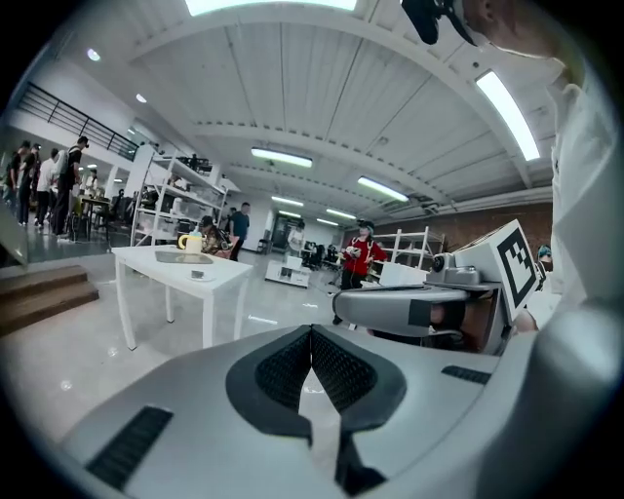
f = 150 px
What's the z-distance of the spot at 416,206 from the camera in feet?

The depth is 10.3 feet.

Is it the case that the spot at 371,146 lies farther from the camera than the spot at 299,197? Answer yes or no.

No

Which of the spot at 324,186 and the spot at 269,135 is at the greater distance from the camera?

Looks like the spot at 324,186.

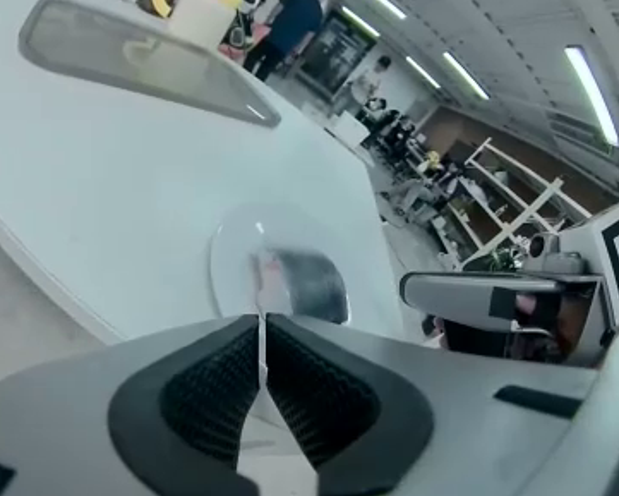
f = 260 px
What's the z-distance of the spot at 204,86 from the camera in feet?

The depth is 0.9 feet.

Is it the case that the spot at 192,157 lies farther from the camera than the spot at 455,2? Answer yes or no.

No

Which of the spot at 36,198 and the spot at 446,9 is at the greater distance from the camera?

Looks like the spot at 446,9.

